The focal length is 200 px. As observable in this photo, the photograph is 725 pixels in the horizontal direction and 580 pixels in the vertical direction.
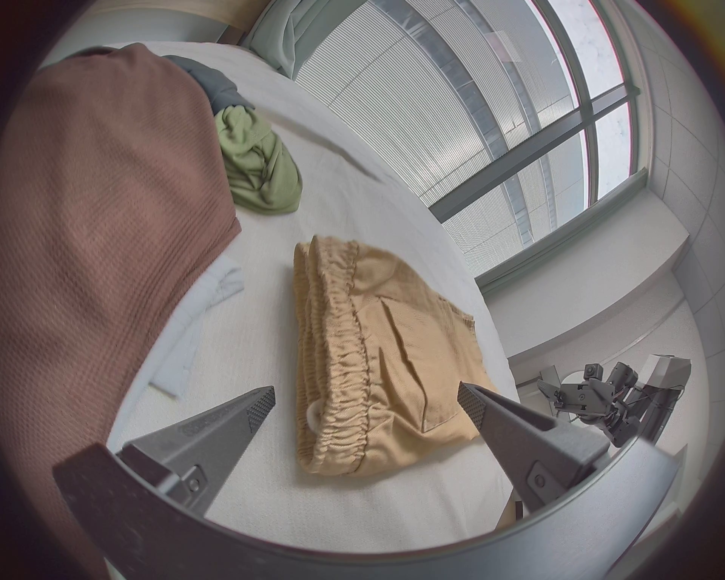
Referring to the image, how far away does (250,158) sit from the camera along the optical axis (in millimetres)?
135

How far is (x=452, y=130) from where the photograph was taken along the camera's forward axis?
91.5cm

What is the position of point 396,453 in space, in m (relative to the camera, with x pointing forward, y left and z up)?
(0.102, -0.022, -0.104)

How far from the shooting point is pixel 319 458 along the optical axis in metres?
0.077

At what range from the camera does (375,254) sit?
16.4cm

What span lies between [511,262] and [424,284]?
1.971 m

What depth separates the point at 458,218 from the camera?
1384mm

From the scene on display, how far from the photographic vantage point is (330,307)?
0.110 metres

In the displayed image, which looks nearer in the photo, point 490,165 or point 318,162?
point 318,162

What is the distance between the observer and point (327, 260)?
0.125 meters

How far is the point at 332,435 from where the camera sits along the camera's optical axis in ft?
0.272

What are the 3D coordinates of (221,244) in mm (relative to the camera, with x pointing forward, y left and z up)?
(106, 90, 29)

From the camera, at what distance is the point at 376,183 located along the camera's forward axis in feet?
1.583

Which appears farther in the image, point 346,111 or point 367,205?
point 346,111

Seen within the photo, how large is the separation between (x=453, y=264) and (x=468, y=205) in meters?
0.801

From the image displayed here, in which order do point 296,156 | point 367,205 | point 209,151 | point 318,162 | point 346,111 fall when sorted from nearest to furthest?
point 209,151 → point 296,156 → point 318,162 → point 367,205 → point 346,111

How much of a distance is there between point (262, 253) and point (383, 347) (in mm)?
116

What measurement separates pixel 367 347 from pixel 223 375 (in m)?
0.084

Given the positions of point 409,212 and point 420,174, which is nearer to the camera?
point 409,212

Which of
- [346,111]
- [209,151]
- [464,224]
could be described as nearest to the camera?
[209,151]

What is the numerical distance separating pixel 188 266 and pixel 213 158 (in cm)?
9.5

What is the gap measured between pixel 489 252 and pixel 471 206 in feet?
1.977

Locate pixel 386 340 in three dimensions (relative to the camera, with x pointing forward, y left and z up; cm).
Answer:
(14.1, -1.7, -3.6)
